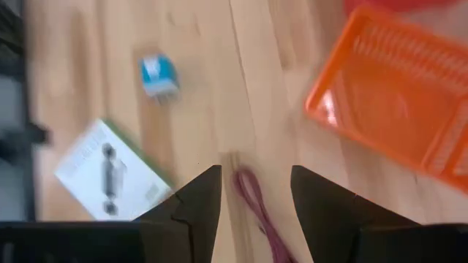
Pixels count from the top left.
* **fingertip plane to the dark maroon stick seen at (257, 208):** 12 centimeters
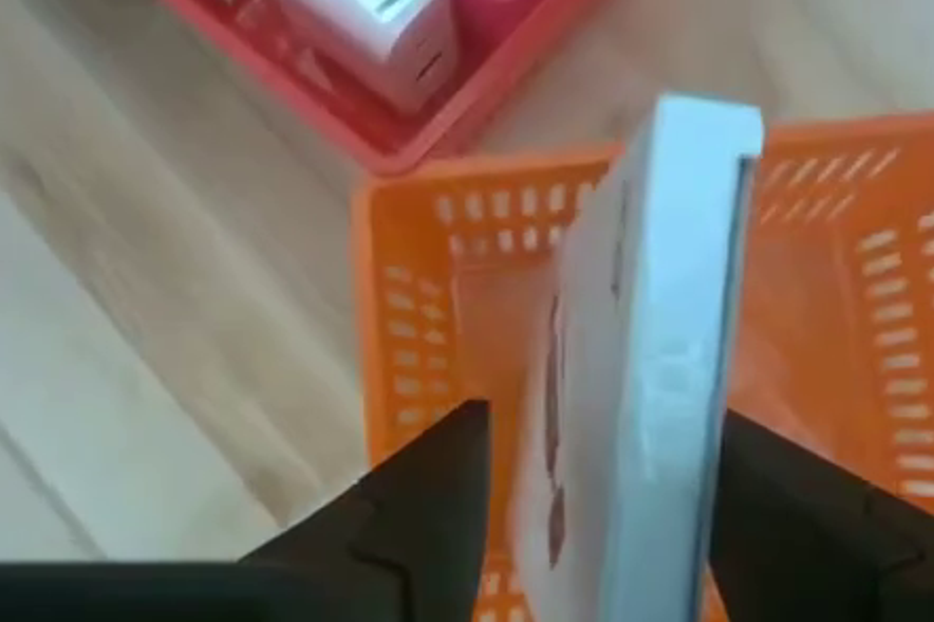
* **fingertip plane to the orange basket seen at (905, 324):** 8 centimeters
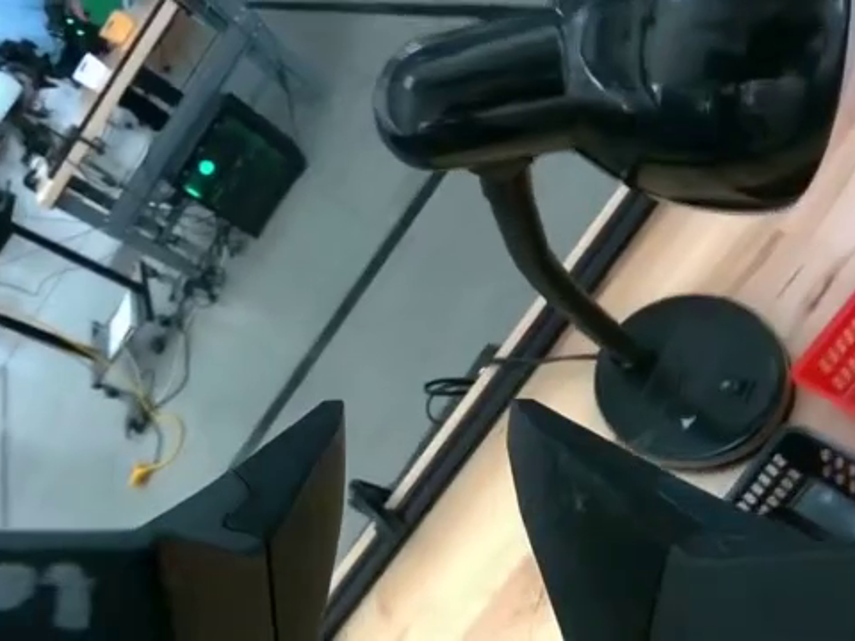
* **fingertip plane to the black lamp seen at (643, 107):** 13 centimeters
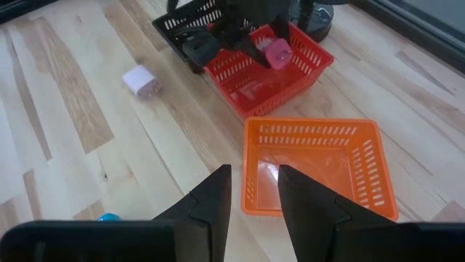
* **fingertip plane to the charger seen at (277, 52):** 24 centimeters
